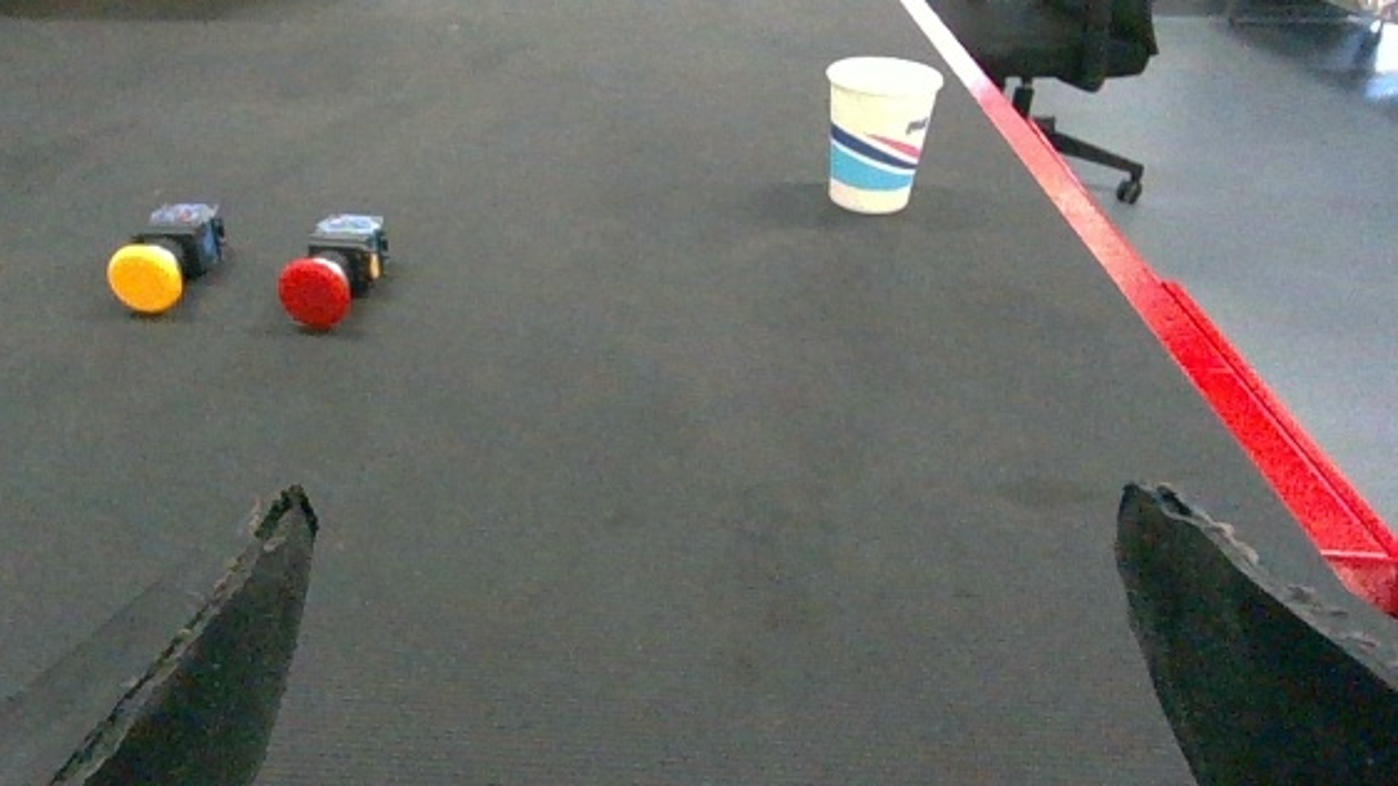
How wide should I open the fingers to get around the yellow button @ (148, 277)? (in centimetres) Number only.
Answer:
4.0
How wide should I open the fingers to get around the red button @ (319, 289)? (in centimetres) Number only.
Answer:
3.8
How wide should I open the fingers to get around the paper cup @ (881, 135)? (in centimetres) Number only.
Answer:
6.1
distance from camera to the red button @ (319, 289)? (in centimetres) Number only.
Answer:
52.7
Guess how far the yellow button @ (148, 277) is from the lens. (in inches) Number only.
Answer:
21.4
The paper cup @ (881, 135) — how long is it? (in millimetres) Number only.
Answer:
106
